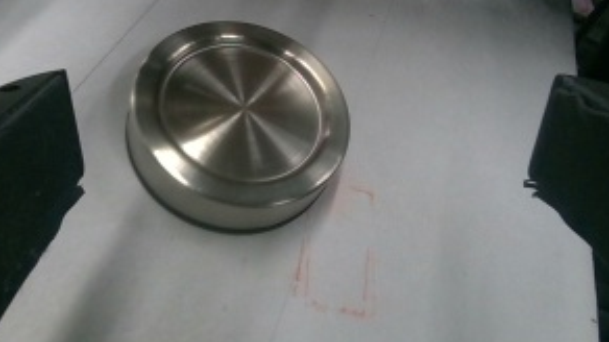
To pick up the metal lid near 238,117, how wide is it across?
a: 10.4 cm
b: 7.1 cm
b
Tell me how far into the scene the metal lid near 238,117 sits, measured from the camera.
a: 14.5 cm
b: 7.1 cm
a
